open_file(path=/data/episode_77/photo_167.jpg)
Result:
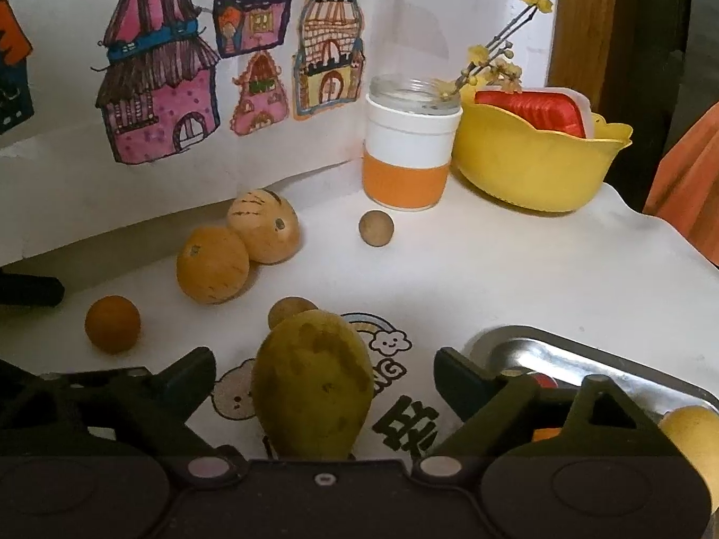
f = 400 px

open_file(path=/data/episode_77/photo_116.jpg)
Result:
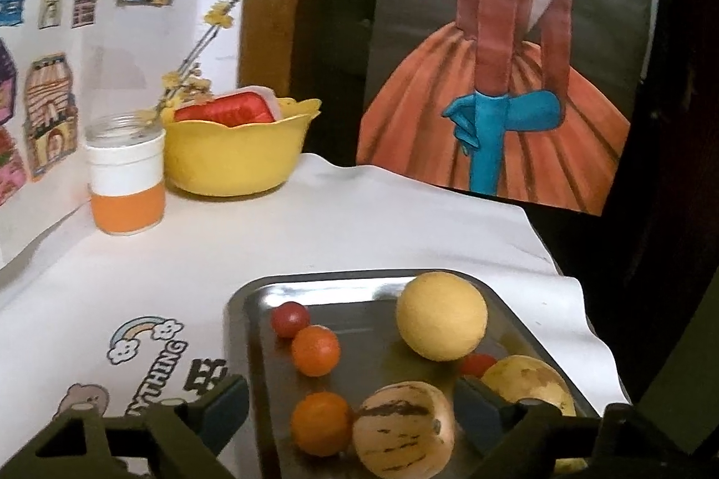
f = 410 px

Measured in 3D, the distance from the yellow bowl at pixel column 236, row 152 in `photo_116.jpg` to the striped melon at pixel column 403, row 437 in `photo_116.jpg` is 0.330 metres.
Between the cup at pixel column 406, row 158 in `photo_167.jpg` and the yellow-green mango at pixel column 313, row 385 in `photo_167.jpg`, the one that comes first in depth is the yellow-green mango.
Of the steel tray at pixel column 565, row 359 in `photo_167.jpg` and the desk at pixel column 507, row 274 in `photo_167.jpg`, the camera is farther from the desk.
